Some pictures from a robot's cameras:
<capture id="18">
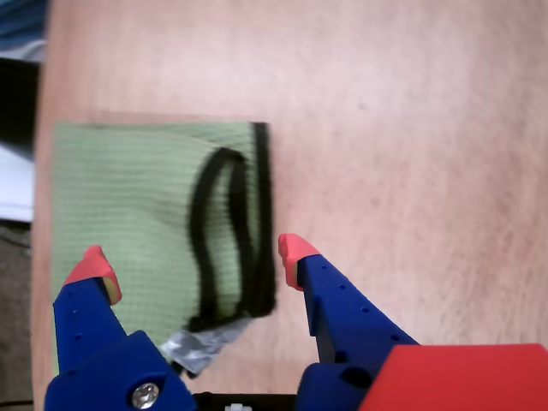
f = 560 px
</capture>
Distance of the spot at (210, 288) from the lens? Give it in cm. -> 35 centimeters
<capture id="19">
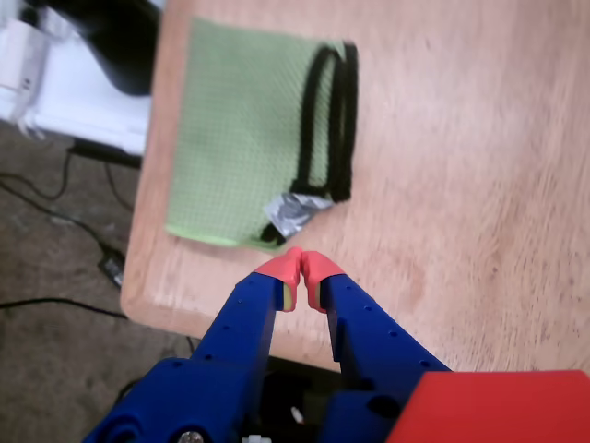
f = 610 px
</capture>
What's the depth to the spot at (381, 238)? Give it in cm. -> 45 centimeters
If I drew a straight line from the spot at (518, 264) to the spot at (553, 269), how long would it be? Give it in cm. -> 3 centimeters
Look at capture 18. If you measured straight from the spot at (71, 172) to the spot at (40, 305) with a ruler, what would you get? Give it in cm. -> 9 centimeters
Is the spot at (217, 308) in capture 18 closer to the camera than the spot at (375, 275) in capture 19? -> Yes
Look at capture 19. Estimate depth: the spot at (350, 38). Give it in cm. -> 43 centimeters
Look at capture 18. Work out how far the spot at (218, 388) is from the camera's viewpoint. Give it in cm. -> 36 centimeters
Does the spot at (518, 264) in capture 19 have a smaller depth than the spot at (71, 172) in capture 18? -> No
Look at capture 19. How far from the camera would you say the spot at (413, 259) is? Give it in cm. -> 45 centimeters
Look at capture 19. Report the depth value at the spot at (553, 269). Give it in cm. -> 45 centimeters
